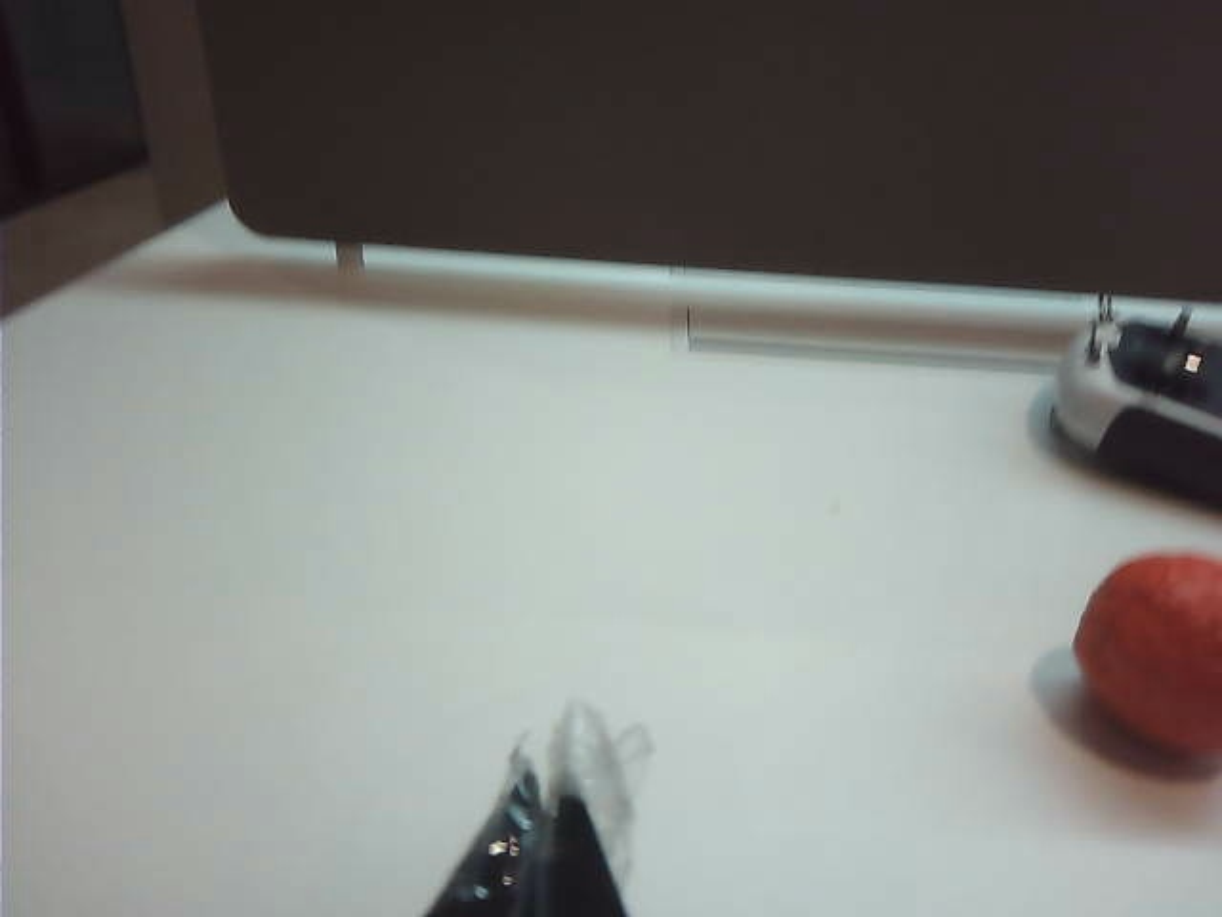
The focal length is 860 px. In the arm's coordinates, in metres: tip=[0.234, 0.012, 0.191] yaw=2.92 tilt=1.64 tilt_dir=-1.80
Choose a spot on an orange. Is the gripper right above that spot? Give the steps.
Orange: at (1156, 650)
Going straight down, the gripper lands: below the picture
Offset right in the picture ≈ 0.205 m
Offset up in the picture ≈ 0.189 m
Picture right, in the arm's axes = (cos(yaw), sin(yaw)) = (cos(2.92), sin(2.92)) = (-0.976, 0.220)
Picture up, in the arm's axes = (-sin(yaw), cos(yaw)) = (-0.220, -0.976)
Move = offset right × picture right + offset up × picture up = 0.205 × (-0.976, 0.220) + 0.189 × (-0.220, -0.976) = (-0.242, -0.139) m
Target = tip + move = (0.234, 0.012) + (-0.242, -0.139) = (-0.008, -0.127) m
Length of the move = √((-0.242)² + (-0.139)²) = 0.279 m
Lined up (within 0.02 m)? 0.279 ≥ 0.02, so no
